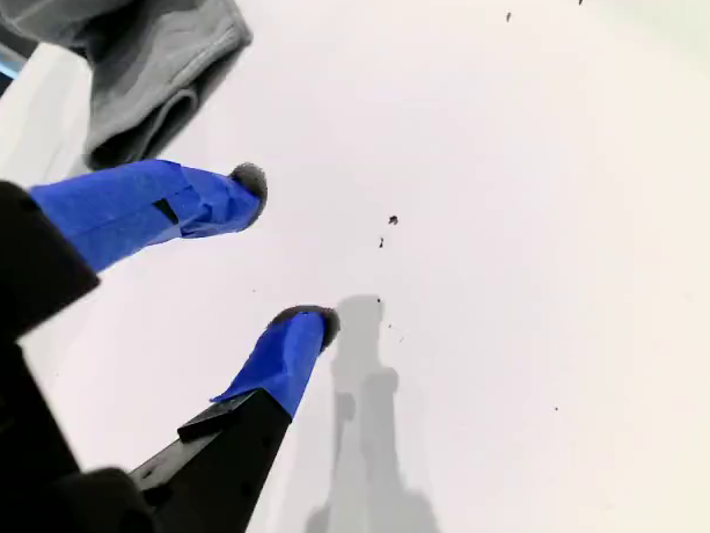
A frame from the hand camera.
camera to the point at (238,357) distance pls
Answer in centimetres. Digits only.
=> 20
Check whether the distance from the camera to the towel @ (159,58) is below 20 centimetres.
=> no
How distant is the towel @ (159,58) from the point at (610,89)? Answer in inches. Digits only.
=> 11
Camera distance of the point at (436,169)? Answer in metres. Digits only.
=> 0.17
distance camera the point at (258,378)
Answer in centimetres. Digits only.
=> 11
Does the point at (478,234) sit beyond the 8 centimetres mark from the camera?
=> yes
